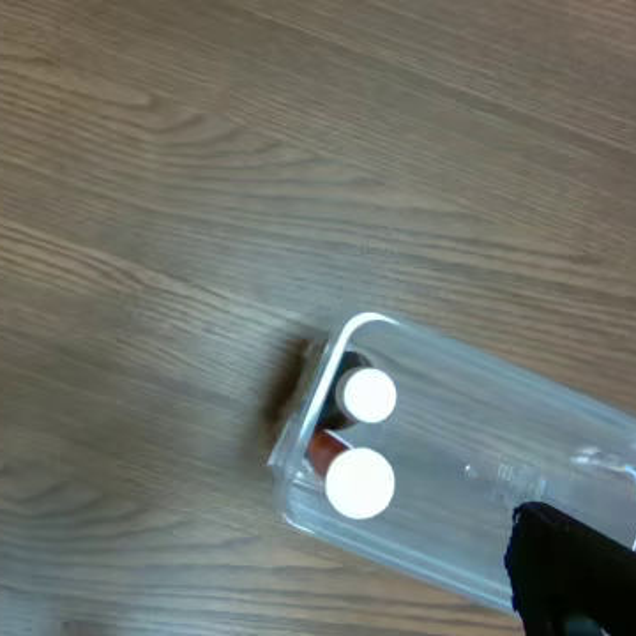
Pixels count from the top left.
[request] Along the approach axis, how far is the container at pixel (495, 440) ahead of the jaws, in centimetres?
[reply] About 28.4 cm
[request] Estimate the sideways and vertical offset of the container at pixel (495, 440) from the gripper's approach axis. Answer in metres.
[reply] 0.201 m right, then 0.205 m down
